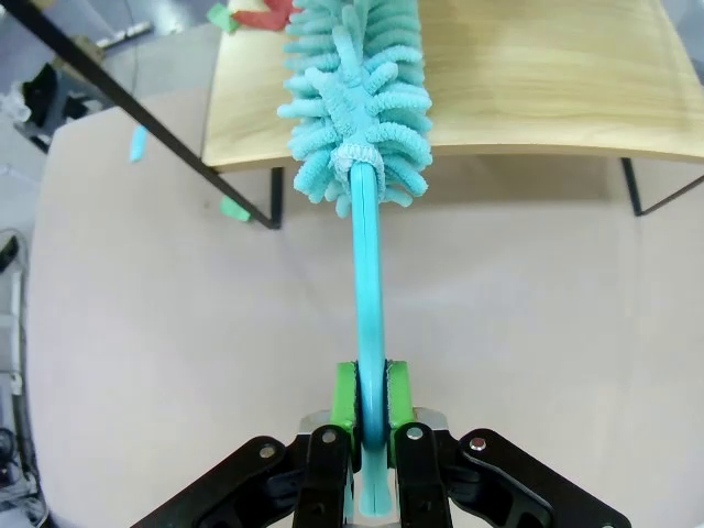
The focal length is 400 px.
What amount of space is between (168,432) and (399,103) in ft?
1.344

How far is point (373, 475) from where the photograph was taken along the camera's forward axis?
5.05 inches

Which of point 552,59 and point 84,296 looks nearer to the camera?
point 552,59

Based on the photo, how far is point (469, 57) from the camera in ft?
0.789

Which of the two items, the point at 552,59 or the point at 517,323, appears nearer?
the point at 552,59

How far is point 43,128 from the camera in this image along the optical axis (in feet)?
3.756

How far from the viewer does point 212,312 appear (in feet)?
1.315

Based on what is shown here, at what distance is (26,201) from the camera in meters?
1.536

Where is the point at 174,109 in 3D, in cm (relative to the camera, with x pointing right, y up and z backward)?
(-22.7, 20.0, -42.9)

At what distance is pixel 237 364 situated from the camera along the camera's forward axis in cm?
39.0

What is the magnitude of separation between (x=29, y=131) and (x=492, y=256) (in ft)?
5.756

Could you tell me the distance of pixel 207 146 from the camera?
0.251 meters

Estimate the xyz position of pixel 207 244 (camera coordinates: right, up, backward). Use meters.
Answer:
(-0.164, 0.029, -0.413)

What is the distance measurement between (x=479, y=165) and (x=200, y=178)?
309 millimetres

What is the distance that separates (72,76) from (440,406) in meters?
1.832

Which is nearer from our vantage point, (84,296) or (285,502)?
(285,502)

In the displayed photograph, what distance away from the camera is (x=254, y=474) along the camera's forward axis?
0.091 meters

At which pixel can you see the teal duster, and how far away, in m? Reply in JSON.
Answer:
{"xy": [358, 89], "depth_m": 0.155}
